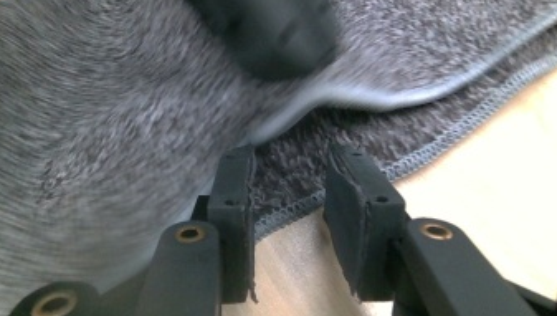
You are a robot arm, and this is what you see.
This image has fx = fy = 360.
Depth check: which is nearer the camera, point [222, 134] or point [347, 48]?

The nearer to the camera, of point [222, 134] and point [347, 48], is point [222, 134].

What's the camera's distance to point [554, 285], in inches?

The camera sees point [554, 285] at a depth of 4.0 inches.

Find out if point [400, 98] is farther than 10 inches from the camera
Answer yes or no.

No

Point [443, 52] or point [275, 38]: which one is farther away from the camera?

Of the pair point [443, 52] and point [275, 38], the one farther out is point [443, 52].

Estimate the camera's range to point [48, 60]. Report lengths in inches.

By my estimate, point [48, 60] is 5.4 inches from the camera.

